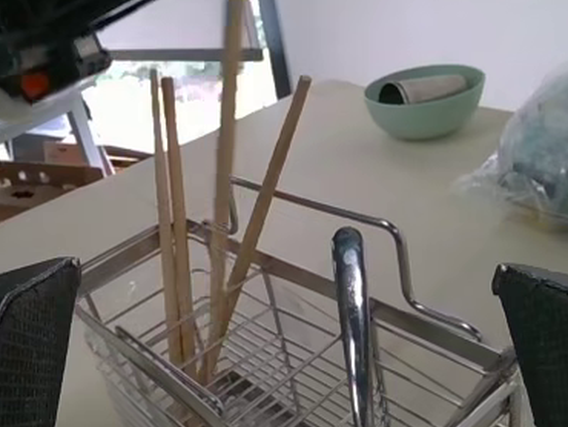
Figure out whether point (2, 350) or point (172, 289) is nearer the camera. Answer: point (2, 350)
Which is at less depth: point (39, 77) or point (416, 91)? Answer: point (39, 77)
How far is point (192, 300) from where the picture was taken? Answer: ~33 centimeters
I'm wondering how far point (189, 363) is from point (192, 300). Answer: ~3 centimeters
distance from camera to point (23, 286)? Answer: ~8 centimeters
